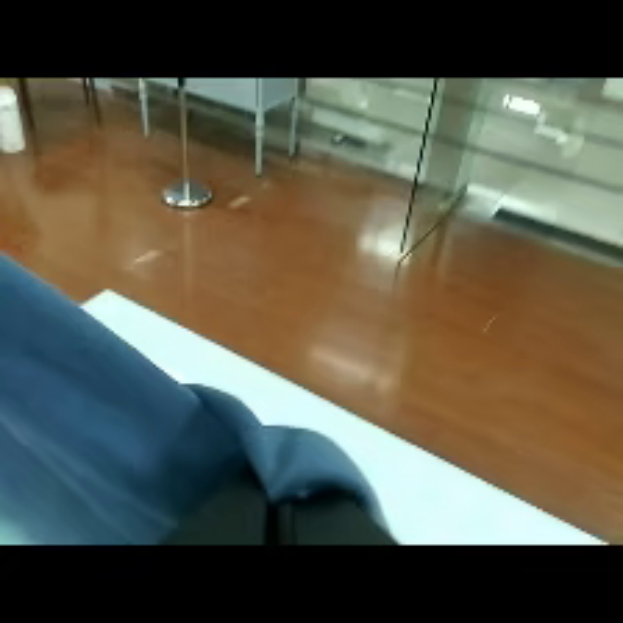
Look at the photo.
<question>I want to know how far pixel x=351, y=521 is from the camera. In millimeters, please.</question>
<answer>Around 143 millimeters.</answer>
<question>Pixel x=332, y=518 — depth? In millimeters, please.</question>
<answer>Around 144 millimeters.</answer>
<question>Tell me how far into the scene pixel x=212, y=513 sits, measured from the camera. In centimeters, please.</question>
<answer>Around 14.7 centimeters.</answer>
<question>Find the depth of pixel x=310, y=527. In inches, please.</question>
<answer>Around 5.6 inches.</answer>
